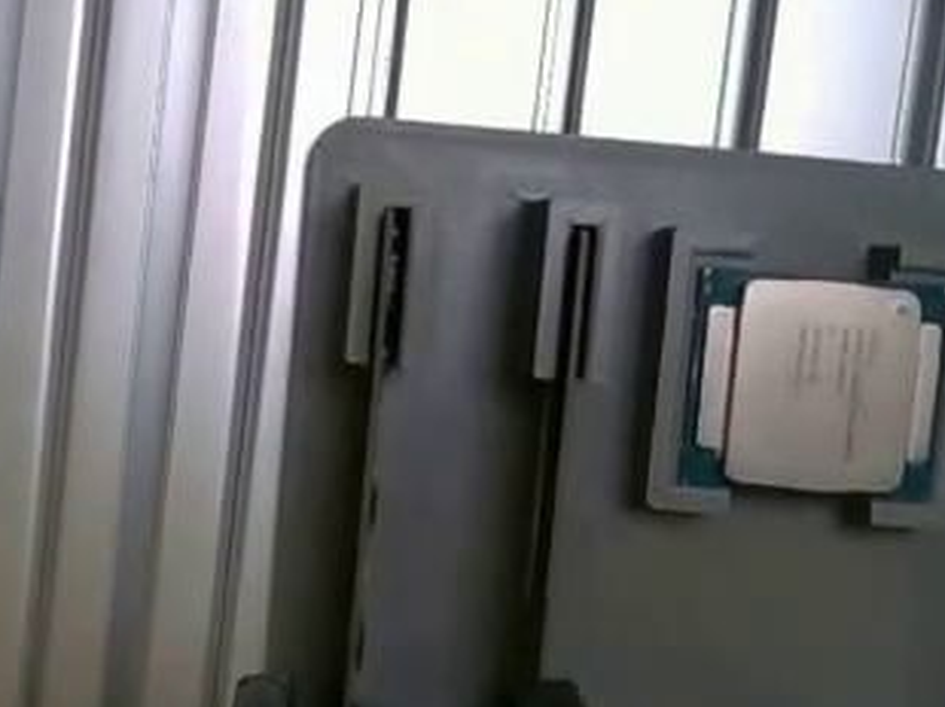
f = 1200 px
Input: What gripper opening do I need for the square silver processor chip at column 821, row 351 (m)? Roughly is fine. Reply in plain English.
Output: The real width of the square silver processor chip at column 821, row 351 is roughly 0.04 m.
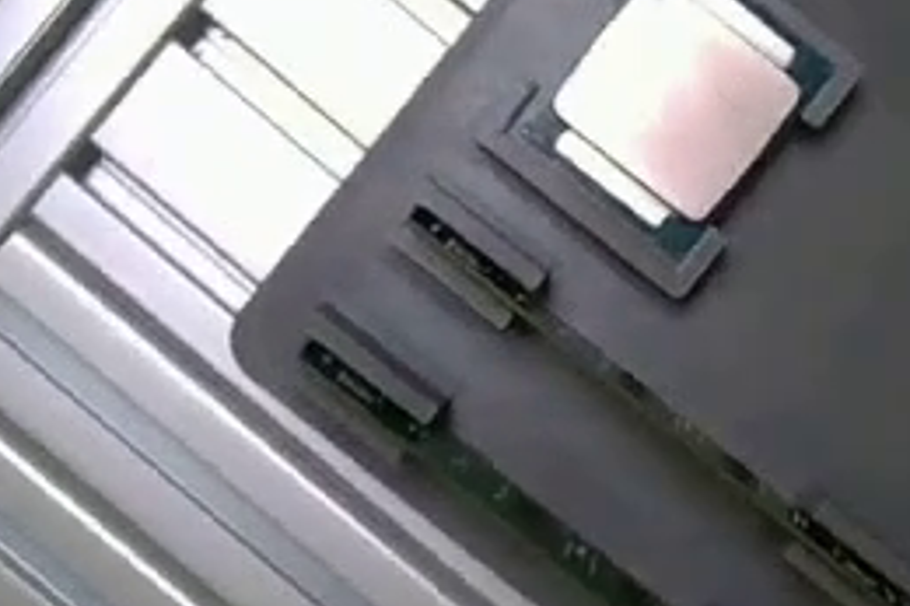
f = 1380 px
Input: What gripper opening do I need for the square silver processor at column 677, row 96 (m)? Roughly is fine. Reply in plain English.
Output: The real width of the square silver processor at column 677, row 96 is roughly 0.04 m.
